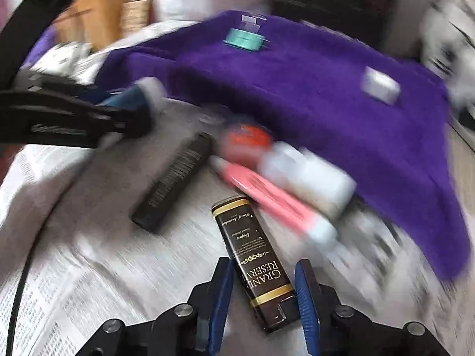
Q1. Set the gripper width for the dark Grand Reserve tube at (269,290): how wide is it?
A1. 2.1 centimetres.

Q2. Can you tell how far the newspaper at (97,269) is from the camera?
A2. 11.4 centimetres.

